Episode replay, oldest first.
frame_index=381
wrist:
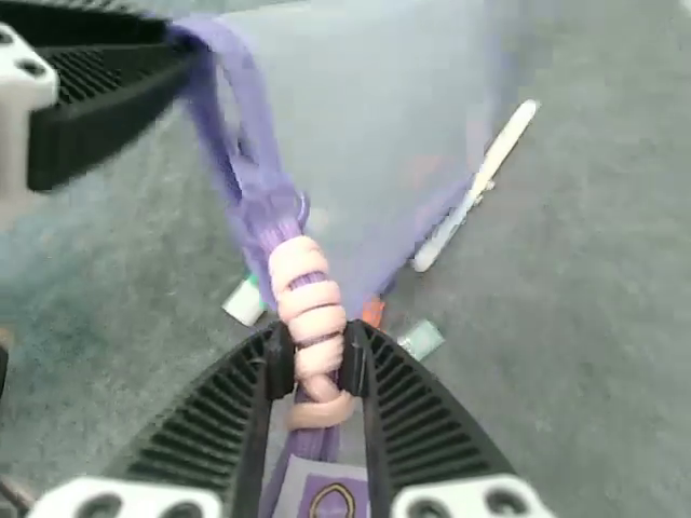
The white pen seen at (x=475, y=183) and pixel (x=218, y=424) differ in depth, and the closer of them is pixel (x=218, y=424).
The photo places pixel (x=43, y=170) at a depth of 0.12 m.
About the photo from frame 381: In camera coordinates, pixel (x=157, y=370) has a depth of 0.29 m.
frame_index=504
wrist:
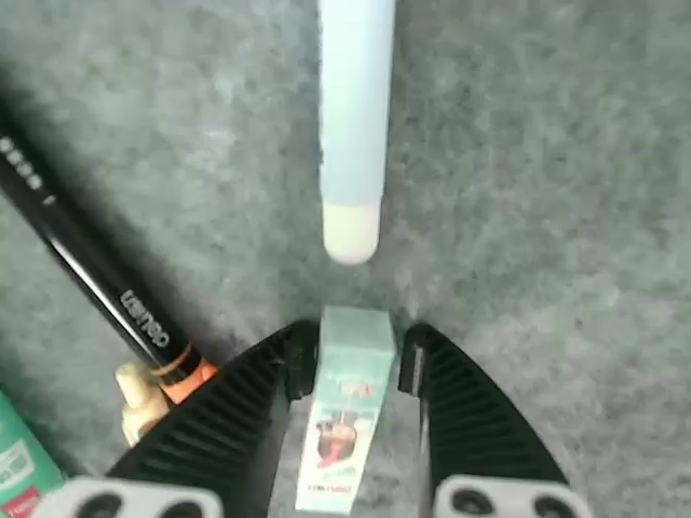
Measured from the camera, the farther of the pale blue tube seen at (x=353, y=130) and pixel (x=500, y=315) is pixel (x=500, y=315).
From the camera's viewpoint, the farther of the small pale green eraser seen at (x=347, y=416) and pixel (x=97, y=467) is pixel (x=97, y=467).
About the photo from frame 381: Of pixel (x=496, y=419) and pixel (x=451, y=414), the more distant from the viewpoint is pixel (x=496, y=419).
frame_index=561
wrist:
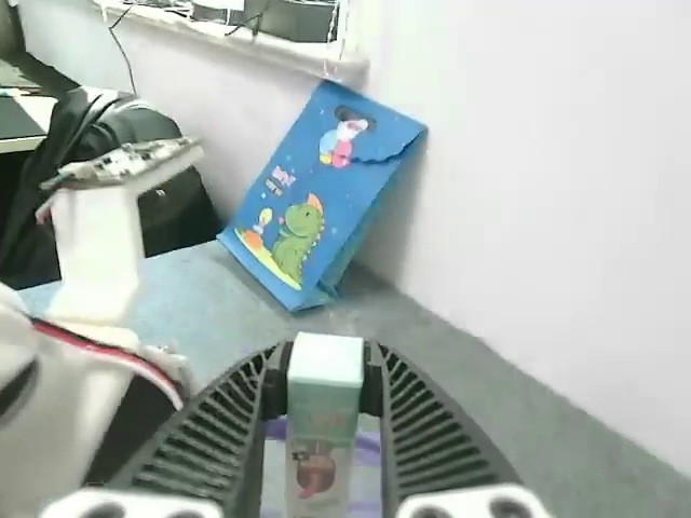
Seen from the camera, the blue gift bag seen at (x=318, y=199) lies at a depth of 0.61 m.
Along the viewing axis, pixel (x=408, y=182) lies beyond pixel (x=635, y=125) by 0.19 m.
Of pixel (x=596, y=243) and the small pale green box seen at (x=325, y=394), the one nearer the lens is the small pale green box seen at (x=325, y=394).
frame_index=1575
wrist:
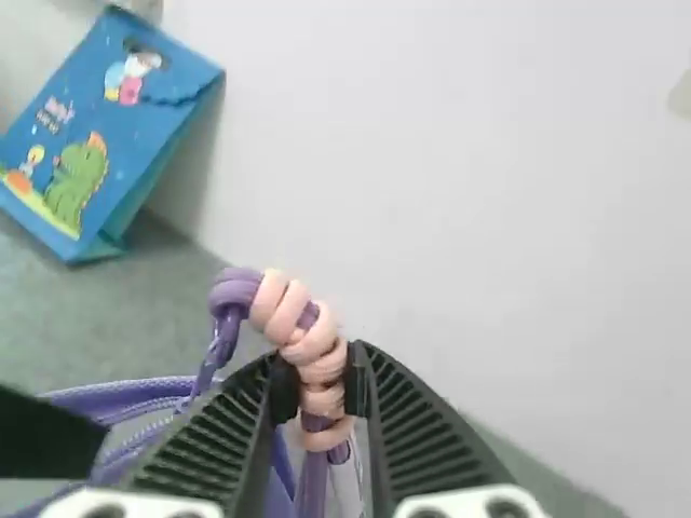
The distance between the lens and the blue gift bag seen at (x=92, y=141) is 0.55 m.
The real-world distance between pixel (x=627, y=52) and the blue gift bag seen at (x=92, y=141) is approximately 0.53 m.
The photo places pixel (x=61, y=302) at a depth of 0.48 m.
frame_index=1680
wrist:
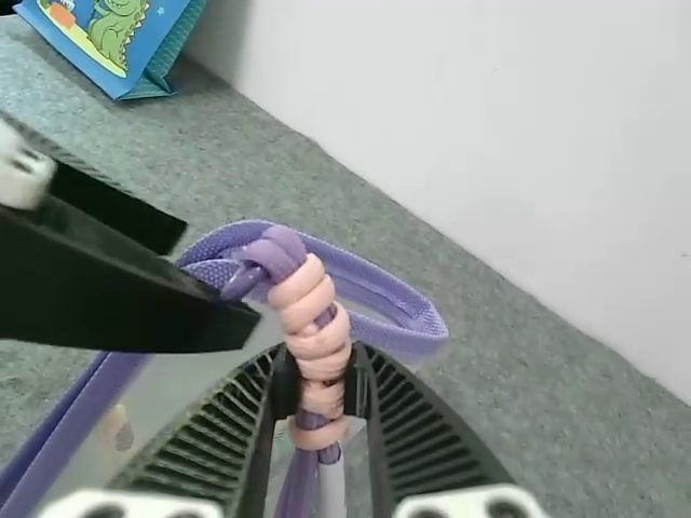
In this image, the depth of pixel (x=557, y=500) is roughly 0.38 m.
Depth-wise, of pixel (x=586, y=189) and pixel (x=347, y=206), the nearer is pixel (x=586, y=189).
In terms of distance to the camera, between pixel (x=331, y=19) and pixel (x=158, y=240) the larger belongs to pixel (x=331, y=19).
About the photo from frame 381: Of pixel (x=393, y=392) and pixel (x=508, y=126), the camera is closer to pixel (x=393, y=392).
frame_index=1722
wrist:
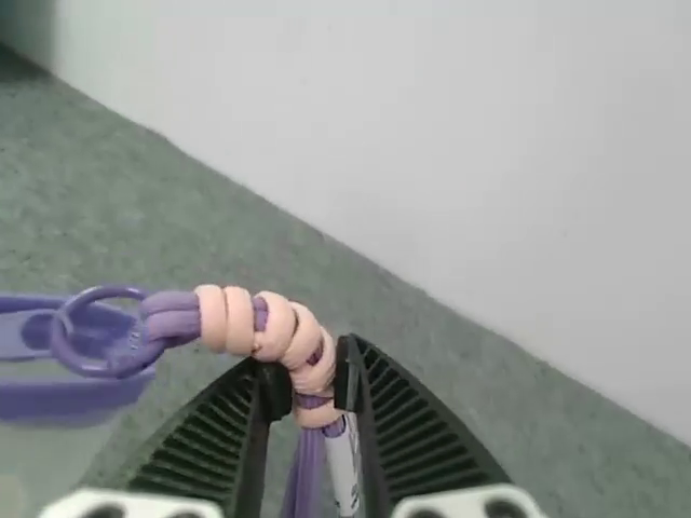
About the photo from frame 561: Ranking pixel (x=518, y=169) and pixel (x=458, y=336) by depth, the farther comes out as pixel (x=458, y=336).
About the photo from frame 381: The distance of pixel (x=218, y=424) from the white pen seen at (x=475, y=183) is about 0.28 m.
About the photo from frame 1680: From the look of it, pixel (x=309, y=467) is 0.13 m from the camera.
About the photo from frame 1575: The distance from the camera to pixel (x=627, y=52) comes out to 0.37 m.
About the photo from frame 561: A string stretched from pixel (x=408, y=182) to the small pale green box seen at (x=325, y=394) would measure 0.50 m.
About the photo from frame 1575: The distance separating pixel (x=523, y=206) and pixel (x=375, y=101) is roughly 0.17 m.
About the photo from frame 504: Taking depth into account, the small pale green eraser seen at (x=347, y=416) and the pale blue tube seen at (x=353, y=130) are 0.06 m apart.
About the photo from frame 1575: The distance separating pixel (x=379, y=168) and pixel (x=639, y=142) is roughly 0.23 m.
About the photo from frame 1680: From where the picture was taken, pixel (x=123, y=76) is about 0.53 m away.
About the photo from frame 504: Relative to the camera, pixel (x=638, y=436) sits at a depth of 0.14 m.
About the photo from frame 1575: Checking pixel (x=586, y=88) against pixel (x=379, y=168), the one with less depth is pixel (x=586, y=88).
